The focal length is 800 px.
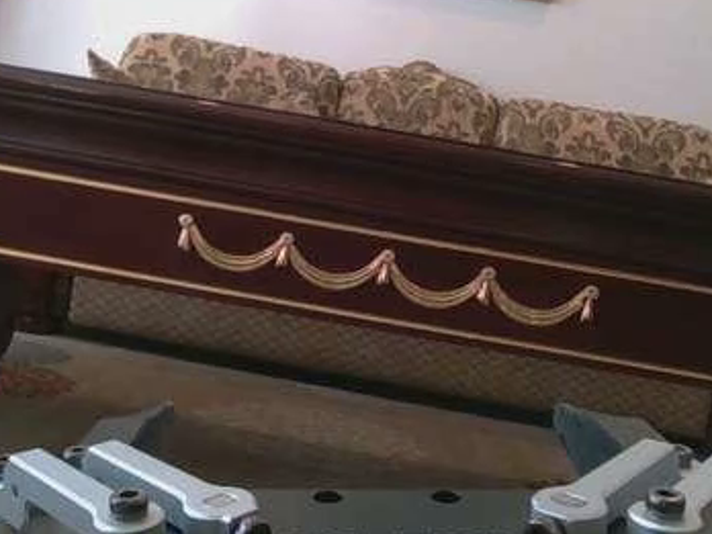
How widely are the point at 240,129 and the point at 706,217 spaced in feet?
1.609

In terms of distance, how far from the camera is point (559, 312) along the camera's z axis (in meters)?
0.866

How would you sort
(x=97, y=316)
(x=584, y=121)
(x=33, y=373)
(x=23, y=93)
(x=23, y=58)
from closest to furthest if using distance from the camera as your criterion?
(x=23, y=93) < (x=33, y=373) < (x=97, y=316) < (x=584, y=121) < (x=23, y=58)

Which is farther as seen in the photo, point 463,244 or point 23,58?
point 23,58

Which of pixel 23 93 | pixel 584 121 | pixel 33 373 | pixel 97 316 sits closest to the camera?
pixel 23 93

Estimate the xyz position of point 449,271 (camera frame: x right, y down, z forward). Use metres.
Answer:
(0.099, 0.004, 0.865)

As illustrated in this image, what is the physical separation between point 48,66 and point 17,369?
5.470ft

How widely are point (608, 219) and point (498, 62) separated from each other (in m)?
2.203

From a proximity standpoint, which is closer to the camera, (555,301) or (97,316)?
(555,301)

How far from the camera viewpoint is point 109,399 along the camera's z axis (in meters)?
1.534

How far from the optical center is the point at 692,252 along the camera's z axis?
33.55 inches

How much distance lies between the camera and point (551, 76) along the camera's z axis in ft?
9.581

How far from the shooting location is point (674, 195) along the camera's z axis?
818mm

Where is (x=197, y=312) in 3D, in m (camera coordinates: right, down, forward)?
(-0.396, 0.111, 2.001)

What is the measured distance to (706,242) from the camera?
2.786 feet

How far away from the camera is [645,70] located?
291.2 centimetres

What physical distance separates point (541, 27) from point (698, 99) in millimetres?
623

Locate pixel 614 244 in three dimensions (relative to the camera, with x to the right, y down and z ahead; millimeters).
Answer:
(272, -24, 854)

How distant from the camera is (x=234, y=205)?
86.3 cm

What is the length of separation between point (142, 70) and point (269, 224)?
6.343ft

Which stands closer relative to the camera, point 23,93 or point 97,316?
point 23,93

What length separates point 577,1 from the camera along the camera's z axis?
9.531 ft

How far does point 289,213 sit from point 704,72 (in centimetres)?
252.5
